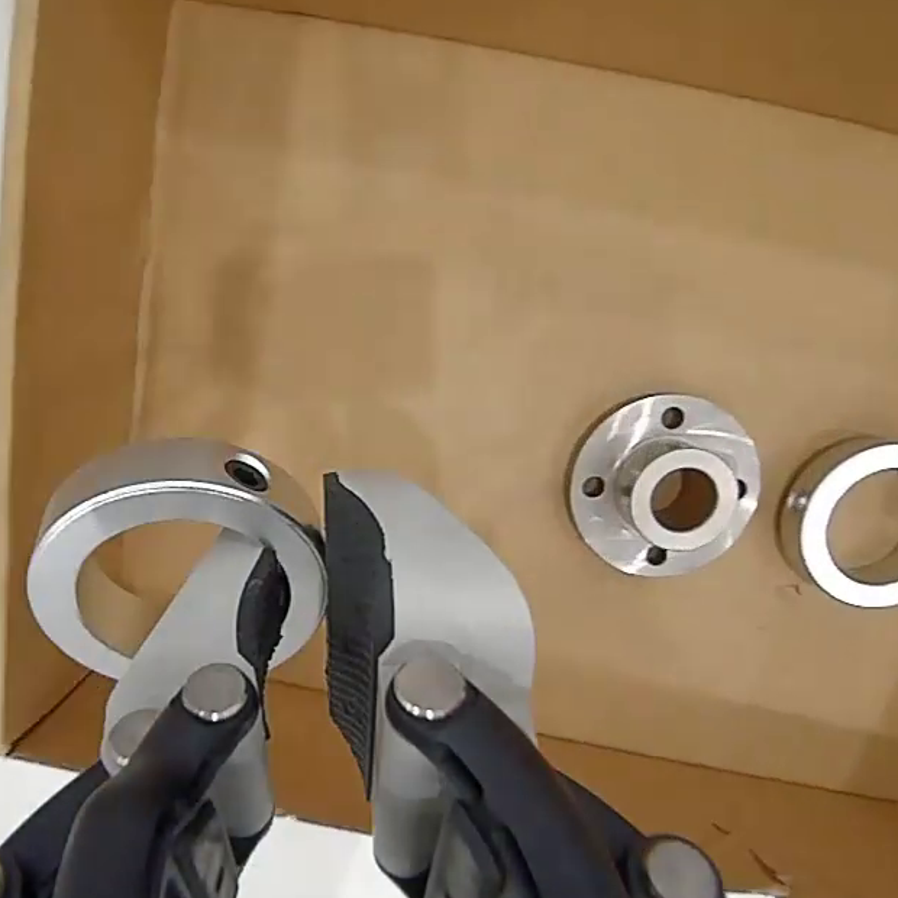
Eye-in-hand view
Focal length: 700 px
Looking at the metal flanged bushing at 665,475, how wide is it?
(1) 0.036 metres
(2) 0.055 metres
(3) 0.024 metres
2
